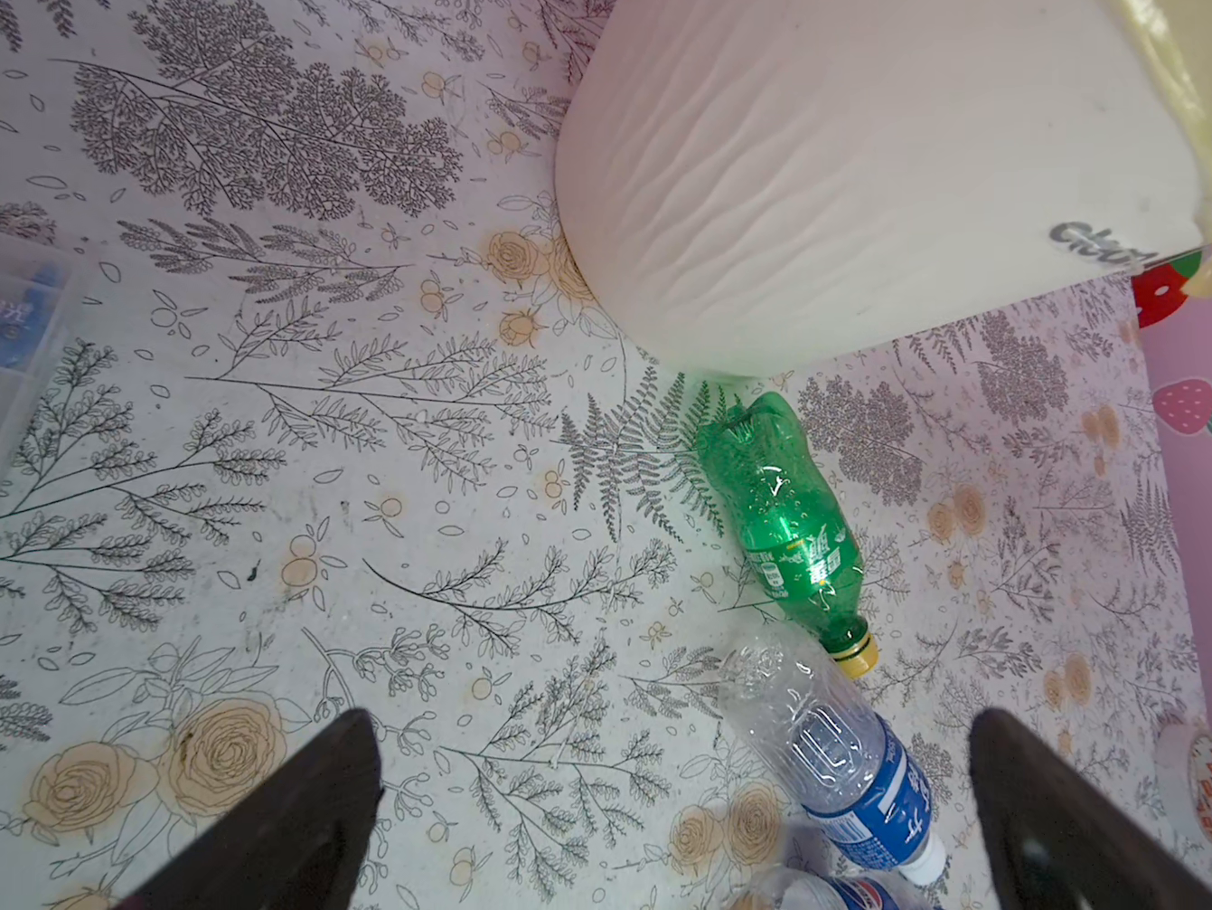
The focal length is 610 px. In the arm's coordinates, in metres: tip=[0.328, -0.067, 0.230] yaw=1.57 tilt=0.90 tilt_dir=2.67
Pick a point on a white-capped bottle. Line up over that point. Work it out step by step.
White-capped bottle: at (798, 712)
Spot straight below the gripper: (431, 656)
Gap right in the image: about 0.170 m
Gap up in the image: about -0.029 m
Image right, in the arm's axes = (cos(yaw), sin(yaw)) = (cos(1.57), sin(1.57)) = (0.001, 1.000)
Image up, in the arm's axes = (-sin(yaw), cos(yaw)) = (-1.000, 0.001)
Move = gap right * image right + gap up * image up = 0.170 * (0.001, 1.000) + (-0.029) * (-1.000, 0.001) = (0.029, 0.170) m
Target = tip + move = (0.328, -0.067) + (0.029, 0.170) = (0.357, 0.103) m
Length of the move = sqrt(0.029^2 + 0.170^2) = 0.172 m
Lined up before moving (within 0.02 m)? 0.172 >= 0.02, so no
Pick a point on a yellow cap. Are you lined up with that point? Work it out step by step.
Yellow cap: at (859, 658)
Spot straight below the gripper: (431, 656)
Gap right in the image: about 0.232 m
Gap up in the image: about -0.010 m
Image right, in the arm's axes = (cos(yaw), sin(yaw)) = (cos(1.57), sin(1.57)) = (0.001, 1.000)
Image up, in the arm's axes = (-sin(yaw), cos(yaw)) = (-1.000, 0.001)
Move = gap right * image right + gap up * image up = 0.232 * (0.001, 1.000) + (-0.010) * (-1.000, 0.001) = (0.010, 0.232) m
Target = tip + move = (0.328, -0.067) + (0.010, 0.232) = (0.338, 0.165) m
Length of the move = sqrt(0.010^2 + 0.232^2) = 0.232 m
Lined up (within 0.02 m)? 0.232 >= 0.02, so no
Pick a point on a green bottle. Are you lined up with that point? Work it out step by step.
Green bottle: at (786, 516)
Spot straight below the gripper: (431, 656)
Gap right in the image: about 0.168 m
Gap up in the image: about 0.062 m
Image right, in the arm's axes = (cos(yaw), sin(yaw)) = (cos(1.57), sin(1.57)) = (0.001, 1.000)
Image up, in the arm's axes = (-sin(yaw), cos(yaw)) = (-1.000, 0.001)
Move = gap right * image right + gap up * image up = 0.168 * (0.001, 1.000) + 0.062 * (-1.000, 0.001) = (-0.062, 0.168) m
Target = tip + move = (0.328, -0.067) + (-0.062, 0.168) = (0.266, 0.101) m
Length of the move = sqrt((-0.062)^2 + 0.168^2) = 0.179 m
Lined up (within 0.02 m)? 0.179 >= 0.02, so no
